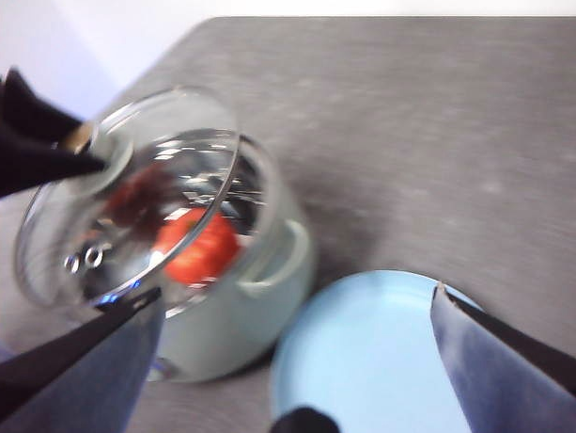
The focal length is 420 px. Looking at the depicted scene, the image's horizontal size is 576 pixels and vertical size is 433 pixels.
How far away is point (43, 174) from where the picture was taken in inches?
12.24

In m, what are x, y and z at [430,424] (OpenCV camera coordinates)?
(0.115, 0.167, 0.339)

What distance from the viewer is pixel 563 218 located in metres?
0.412

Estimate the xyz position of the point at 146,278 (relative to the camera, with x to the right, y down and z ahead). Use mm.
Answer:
(-111, 48, 336)

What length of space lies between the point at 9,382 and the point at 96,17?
4.742 ft

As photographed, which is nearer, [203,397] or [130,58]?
[203,397]

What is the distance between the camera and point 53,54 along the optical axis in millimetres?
1151

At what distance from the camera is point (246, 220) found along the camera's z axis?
508 mm

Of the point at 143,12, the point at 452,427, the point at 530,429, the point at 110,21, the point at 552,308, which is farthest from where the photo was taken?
the point at 110,21

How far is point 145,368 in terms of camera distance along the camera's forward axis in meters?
0.117

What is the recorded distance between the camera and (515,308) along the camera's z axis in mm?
375

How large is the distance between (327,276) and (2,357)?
40.1 cm

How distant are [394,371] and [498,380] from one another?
30.0 centimetres

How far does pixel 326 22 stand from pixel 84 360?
0.856m

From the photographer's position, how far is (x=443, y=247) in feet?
1.433

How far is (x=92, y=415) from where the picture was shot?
3.67 inches

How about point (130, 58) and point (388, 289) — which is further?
point (130, 58)

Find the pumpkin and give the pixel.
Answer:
[195,248]
